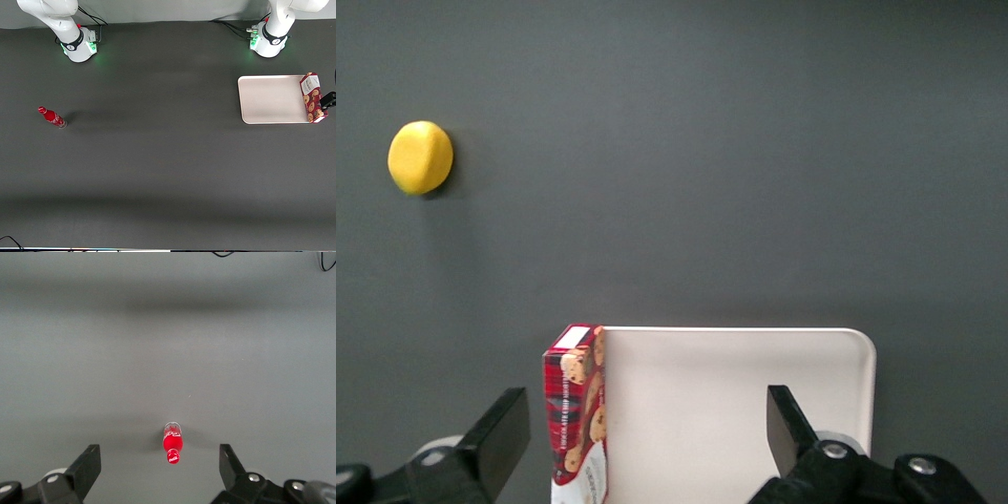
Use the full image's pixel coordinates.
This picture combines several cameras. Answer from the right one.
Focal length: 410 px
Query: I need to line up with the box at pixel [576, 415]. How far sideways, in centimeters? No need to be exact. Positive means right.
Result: -8
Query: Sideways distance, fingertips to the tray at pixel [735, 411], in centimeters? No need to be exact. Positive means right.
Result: 9
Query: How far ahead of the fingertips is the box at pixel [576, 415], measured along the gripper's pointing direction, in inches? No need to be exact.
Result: 9
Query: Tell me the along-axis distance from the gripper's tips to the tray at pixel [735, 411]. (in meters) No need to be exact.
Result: 0.29
